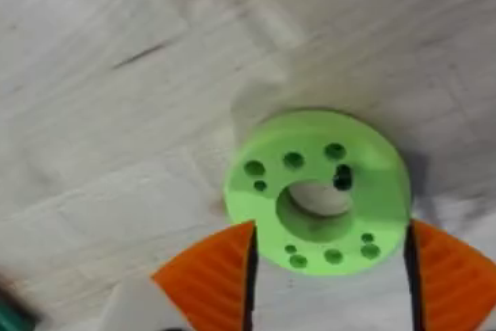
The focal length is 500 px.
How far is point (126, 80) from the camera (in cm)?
22.9
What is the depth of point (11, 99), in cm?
24.5
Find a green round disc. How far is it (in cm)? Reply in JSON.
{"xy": [309, 145], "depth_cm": 21.1}
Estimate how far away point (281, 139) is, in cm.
21.2
